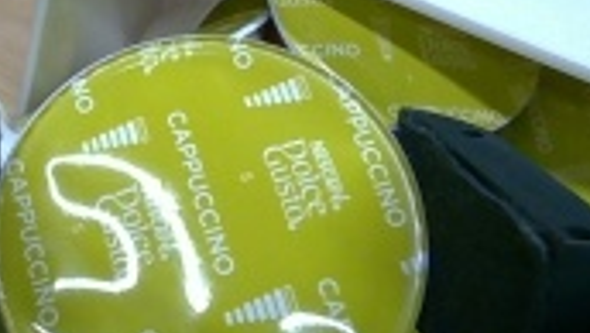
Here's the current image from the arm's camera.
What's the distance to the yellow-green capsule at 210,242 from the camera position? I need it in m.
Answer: 0.08 meters or so.
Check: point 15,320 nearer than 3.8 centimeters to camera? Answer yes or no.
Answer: No
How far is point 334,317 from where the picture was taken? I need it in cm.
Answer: I'd say 8 centimeters.
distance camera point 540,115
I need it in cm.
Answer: About 16 centimeters from the camera.
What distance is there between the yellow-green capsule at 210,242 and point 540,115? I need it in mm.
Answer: That's roughly 95 millimeters.
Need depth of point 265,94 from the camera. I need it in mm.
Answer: About 88 millimeters.
